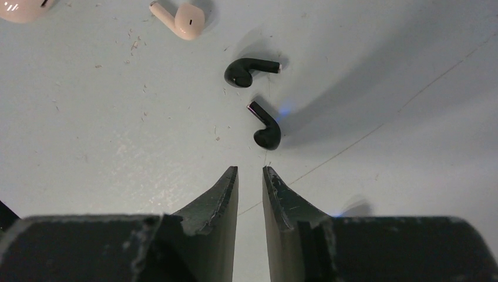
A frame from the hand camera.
the black earbud at (268, 135) along-axis offset from the jaw tips	0.016 metres
hand lateral shift for the black earbud at (268, 135)	0.011 metres right
the cream earbud at (185, 24) offset from gripper (L/R)	0.033 metres left
